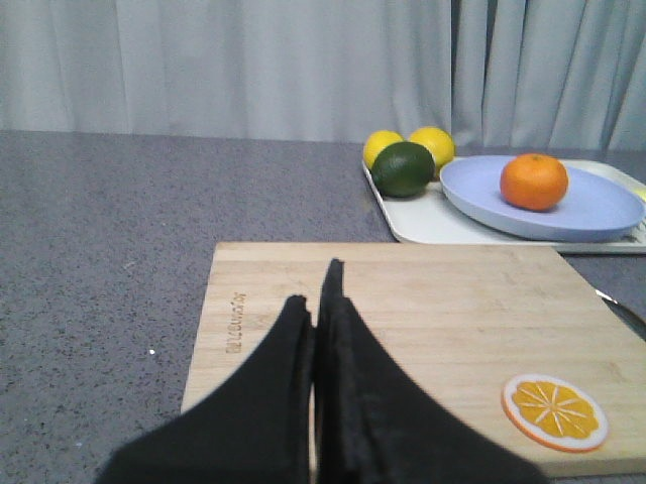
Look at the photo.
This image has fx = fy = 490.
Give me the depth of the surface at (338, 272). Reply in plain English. The camera sees the surface at (338, 272) at a depth of 5.0 in.
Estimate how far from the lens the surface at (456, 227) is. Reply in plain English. The camera sees the surface at (456, 227) at a depth of 21.9 in.
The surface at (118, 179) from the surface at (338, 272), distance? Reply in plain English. The segment joining the surface at (118, 179) and the surface at (338, 272) has a length of 22.4 in.
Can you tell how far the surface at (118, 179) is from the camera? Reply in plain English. From where the picture was taken, the surface at (118, 179) is about 24.8 in away.
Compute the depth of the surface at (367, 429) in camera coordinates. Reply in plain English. Seen from the camera, the surface at (367, 429) lies at a depth of 2.5 in.
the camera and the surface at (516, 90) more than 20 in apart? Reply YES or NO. YES
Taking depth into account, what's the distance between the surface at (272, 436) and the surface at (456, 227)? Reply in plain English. The 3D distance between the surface at (272, 436) and the surface at (456, 227) comes to 20.5 in.
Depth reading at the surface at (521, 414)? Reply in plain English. The z-distance from the camera to the surface at (521, 414) is 11.5 in.
